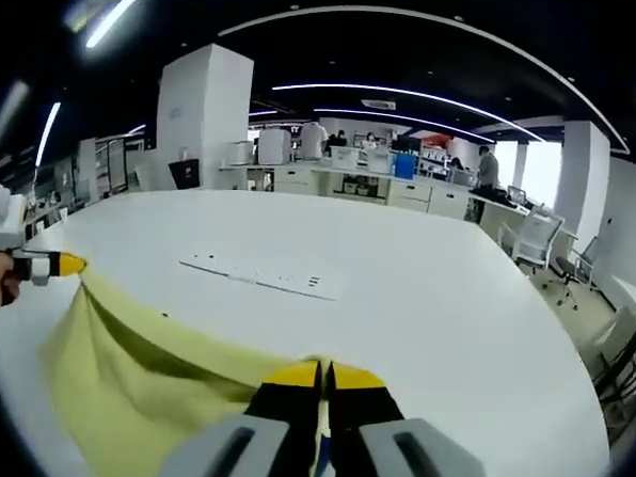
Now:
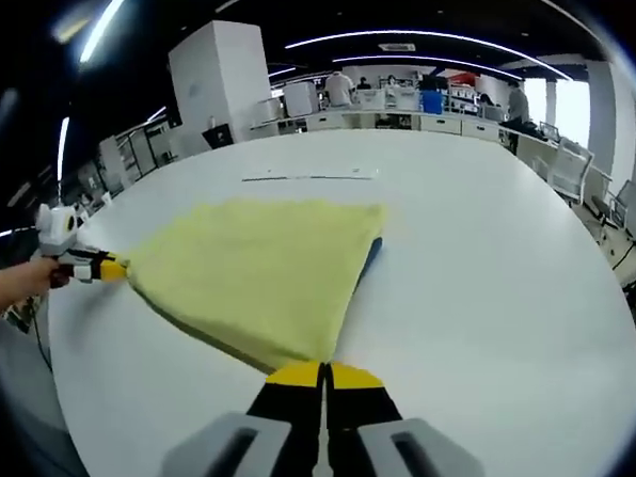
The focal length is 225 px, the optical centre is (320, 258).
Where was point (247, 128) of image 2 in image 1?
[215, 168]
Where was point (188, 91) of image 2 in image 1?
[170, 113]
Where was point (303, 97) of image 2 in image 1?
[277, 146]
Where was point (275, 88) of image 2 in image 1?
[253, 128]
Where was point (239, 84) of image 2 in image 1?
[218, 119]
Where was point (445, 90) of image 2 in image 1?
[417, 151]
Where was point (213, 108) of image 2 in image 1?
[189, 138]
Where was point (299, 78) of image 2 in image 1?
[277, 122]
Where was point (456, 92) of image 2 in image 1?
[427, 153]
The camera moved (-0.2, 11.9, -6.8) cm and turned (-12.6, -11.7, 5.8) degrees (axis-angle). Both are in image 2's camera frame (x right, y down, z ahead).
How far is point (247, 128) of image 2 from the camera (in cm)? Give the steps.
Match in image 1: (215, 168)
Lens distortion: too large to triangulate
Estimated depth ≈ 245.7 cm
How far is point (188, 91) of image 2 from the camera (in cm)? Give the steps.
Match in image 1: (170, 113)
Lens distortion: too large to triangulate
Estimated depth ≈ 202.7 cm
